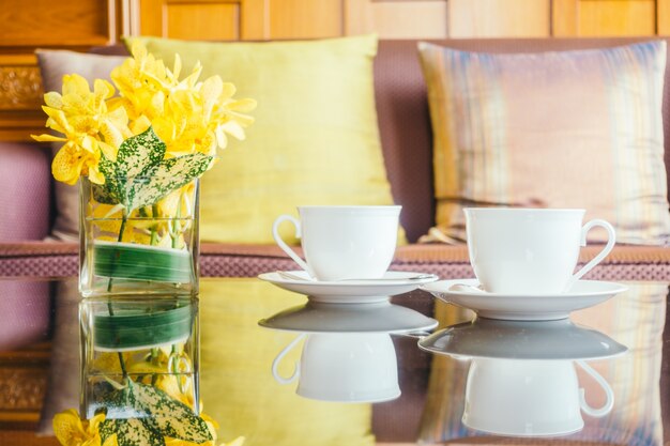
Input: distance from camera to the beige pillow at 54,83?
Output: 2.40 m
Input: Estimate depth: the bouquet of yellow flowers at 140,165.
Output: 1.15 m
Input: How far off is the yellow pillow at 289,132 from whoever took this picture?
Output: 2.23 m
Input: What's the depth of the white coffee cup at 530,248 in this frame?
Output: 1.08 m
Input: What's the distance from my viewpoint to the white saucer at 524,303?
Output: 1.04 m
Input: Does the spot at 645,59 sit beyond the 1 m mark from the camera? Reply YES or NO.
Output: YES
